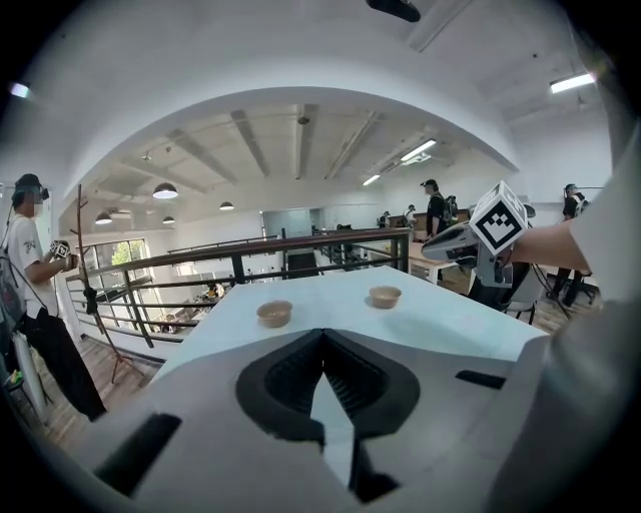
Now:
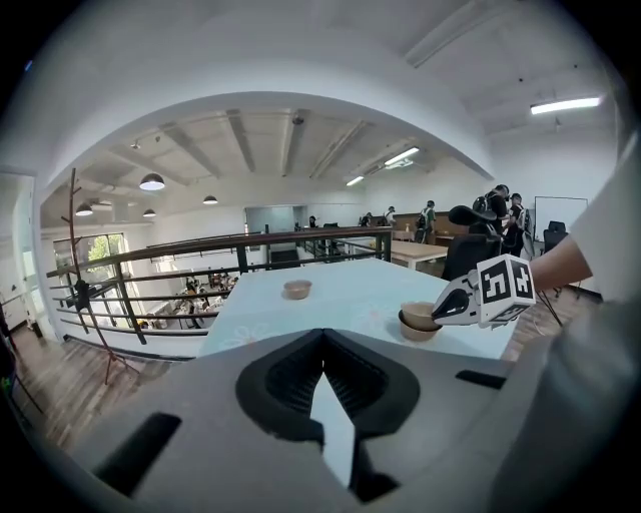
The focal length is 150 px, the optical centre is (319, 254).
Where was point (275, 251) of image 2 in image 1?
[293, 255]
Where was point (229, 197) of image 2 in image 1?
[246, 202]
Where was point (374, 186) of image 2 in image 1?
[391, 185]
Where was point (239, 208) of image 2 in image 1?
[256, 213]
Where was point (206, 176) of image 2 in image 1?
[222, 183]
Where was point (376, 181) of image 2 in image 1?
[393, 179]
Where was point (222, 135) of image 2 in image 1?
[233, 142]
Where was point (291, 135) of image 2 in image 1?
[301, 137]
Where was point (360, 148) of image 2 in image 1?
[373, 145]
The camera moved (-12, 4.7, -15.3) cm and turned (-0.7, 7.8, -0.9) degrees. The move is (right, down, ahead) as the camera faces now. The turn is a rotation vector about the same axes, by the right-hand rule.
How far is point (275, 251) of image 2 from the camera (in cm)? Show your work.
Match in image 1: (293, 255)
Lens distortion: small
Without the rotation = (293, 255) rotated by (0.7, -7.8, 0.9) degrees = (271, 253)
Parallax in x = 271 - 275 = -4 px, too small to triangulate
Depth by eye ≈ 686.8 cm
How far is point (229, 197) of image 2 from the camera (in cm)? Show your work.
Match in image 1: (246, 202)
Lens distortion: too large to triangulate
Depth by eye ≈ 509.3 cm
